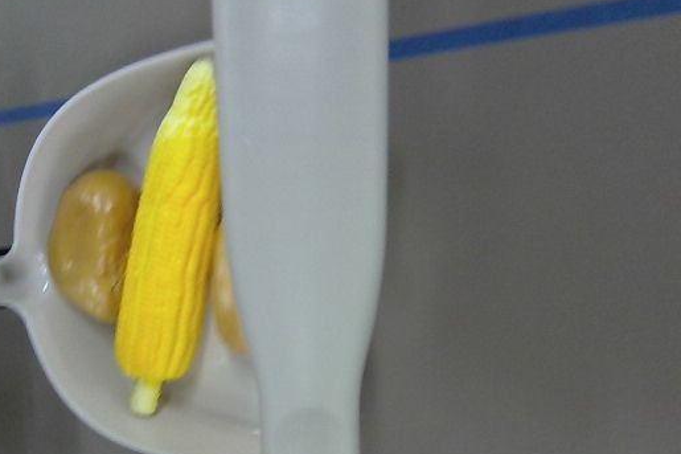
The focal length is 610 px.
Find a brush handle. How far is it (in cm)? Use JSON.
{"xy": [300, 49], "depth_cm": 10.3}
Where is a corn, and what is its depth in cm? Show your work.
Position in the image: (165, 290)
Opposite edges: (145, 415), (202, 59)
Apparent size = √((202 − 145)² + (415 − 59)²) = 361 px
Real size ≈ 21.3 cm
Distance from the camera = focal length × real size ÷ apparent size = 610 × 21.3 ÷ 361 = 36.0 cm
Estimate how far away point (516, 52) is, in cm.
28.6
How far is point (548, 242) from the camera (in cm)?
29.2
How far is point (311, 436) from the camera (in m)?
0.11
